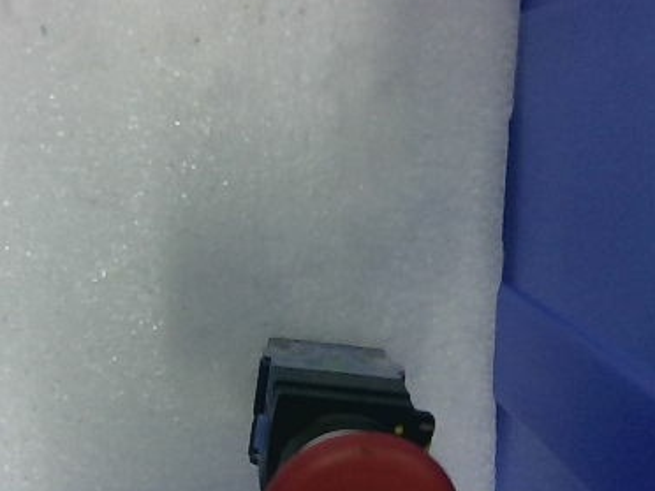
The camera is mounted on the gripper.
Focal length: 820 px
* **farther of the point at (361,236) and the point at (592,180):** the point at (361,236)
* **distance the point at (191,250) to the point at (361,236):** 46 mm
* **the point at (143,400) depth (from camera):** 219 mm
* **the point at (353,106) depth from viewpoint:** 214 mm
